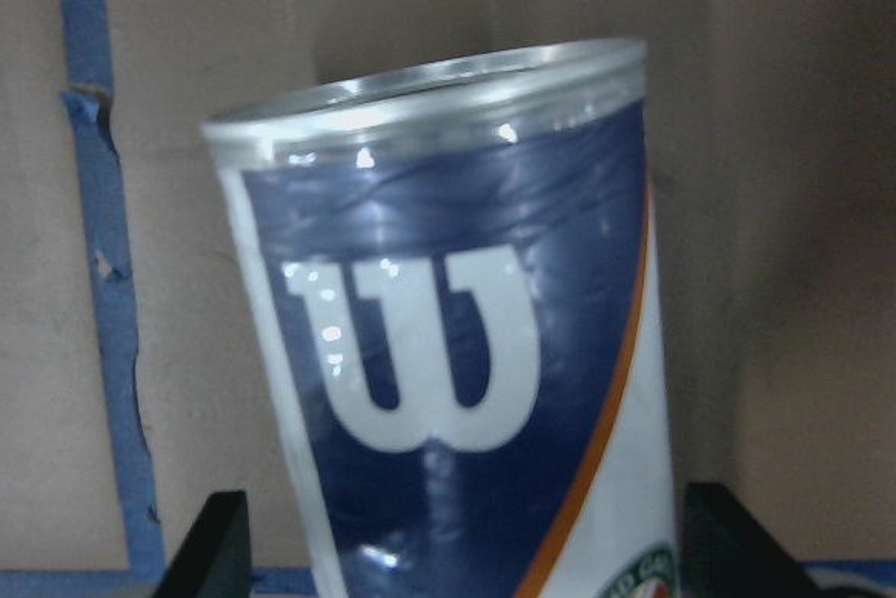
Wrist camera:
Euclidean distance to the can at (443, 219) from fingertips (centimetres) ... 7.5
